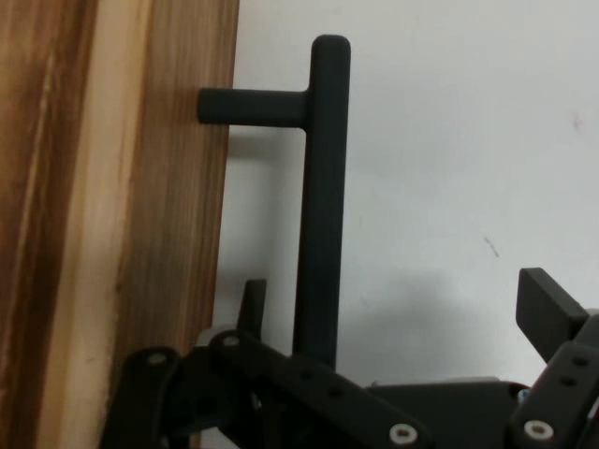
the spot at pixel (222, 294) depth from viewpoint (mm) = 255
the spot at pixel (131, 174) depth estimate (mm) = 153
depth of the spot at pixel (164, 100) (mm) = 174
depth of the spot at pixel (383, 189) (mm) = 259
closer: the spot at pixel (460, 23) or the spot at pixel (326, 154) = spot at pixel (326, 154)
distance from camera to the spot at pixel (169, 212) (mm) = 183
